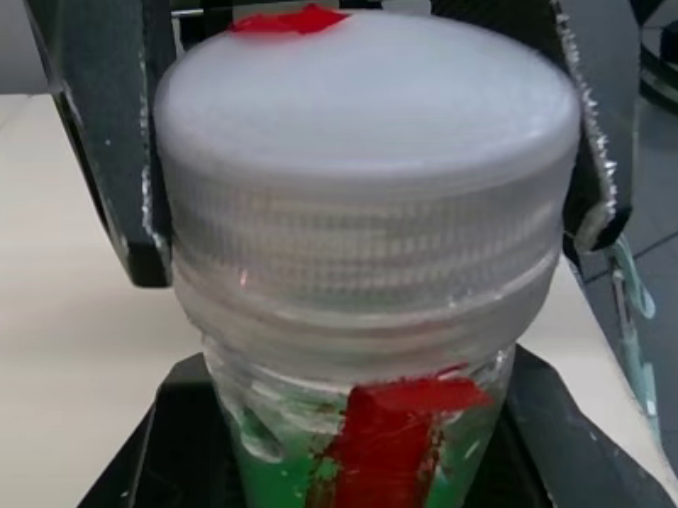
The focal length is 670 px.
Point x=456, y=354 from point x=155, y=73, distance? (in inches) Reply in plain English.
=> Around 1.5 inches, point to point.
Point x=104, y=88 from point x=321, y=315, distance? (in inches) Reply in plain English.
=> Around 1.1 inches, point to point.
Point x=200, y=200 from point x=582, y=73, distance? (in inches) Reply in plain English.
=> Around 1.5 inches, point to point.
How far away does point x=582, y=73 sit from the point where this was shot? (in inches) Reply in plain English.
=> It's about 2.5 inches away.
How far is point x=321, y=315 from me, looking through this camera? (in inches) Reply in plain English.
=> Approximately 2.1 inches.
